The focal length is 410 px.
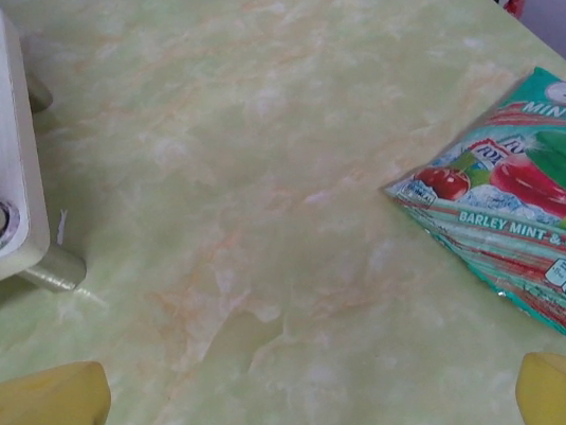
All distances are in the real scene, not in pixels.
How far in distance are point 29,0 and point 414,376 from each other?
458 millimetres

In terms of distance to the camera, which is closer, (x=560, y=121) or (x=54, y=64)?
(x=560, y=121)

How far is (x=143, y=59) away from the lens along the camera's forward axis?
339mm

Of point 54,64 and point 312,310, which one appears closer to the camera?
point 312,310

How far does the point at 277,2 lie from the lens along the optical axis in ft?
1.149

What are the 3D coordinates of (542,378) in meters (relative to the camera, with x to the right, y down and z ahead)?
(0.054, 0.034, 0.081)

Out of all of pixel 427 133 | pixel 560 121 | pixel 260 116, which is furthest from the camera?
pixel 260 116

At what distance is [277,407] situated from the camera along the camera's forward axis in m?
0.205

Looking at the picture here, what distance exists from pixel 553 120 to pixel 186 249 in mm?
224

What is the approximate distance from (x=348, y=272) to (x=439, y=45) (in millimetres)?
193

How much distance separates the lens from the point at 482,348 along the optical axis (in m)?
0.204

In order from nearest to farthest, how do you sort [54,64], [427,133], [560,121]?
[560,121], [427,133], [54,64]

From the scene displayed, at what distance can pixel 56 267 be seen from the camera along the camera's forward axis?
0.767 feet

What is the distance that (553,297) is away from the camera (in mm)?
181

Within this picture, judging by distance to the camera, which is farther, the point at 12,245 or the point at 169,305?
the point at 169,305

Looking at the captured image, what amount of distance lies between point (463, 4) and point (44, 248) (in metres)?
0.339

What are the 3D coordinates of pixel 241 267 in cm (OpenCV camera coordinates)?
(-2.4, 3.2, 24.3)

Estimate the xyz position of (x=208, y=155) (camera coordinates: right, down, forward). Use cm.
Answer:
(-5.0, -3.9, 28.5)

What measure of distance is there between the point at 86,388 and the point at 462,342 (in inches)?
7.16

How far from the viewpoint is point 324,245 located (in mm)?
243

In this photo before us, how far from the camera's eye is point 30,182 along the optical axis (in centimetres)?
21.7

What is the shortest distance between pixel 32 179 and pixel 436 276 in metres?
0.222

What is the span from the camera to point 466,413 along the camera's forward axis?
192mm
